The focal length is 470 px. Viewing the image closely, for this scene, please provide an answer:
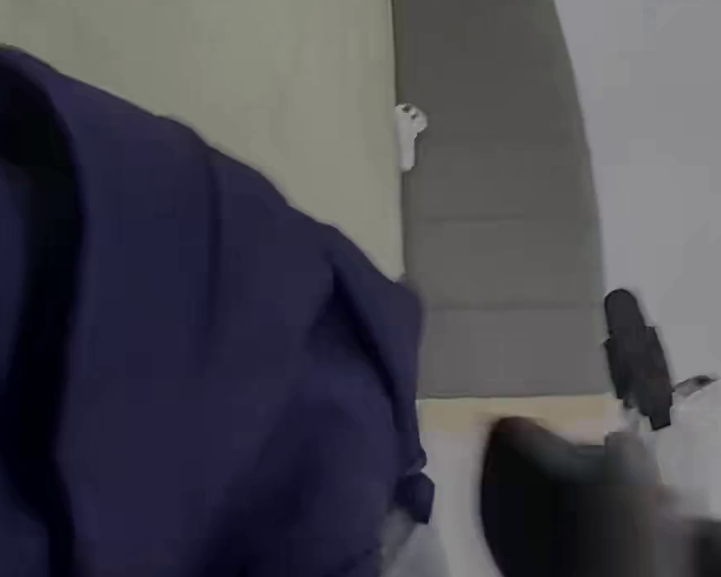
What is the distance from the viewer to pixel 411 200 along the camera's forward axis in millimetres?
881

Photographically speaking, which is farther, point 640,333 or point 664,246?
point 664,246

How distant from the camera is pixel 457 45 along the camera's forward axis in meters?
0.889

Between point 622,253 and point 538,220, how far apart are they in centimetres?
19.7

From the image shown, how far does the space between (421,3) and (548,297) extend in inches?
26.60

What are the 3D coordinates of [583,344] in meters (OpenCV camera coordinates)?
(0.407, 0.111, 0.809)

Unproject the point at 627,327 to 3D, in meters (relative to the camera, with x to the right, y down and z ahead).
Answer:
(0.240, 0.041, 0.386)

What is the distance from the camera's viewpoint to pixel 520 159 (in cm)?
84.8

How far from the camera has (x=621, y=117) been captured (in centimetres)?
87.7

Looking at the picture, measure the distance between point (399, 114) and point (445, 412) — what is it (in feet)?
1.813

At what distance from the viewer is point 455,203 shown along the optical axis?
86.4 cm

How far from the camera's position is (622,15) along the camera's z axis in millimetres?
908

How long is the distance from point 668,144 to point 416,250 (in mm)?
604

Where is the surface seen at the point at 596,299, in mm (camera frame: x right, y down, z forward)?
(437, 31, 814)

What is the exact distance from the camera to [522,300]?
833mm

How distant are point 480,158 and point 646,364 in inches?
23.07

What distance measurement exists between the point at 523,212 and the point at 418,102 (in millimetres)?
300

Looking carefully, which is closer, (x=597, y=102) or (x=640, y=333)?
(x=640, y=333)

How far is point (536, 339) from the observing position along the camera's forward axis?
825mm

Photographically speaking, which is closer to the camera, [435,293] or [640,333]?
[640,333]

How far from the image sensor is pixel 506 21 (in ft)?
2.871
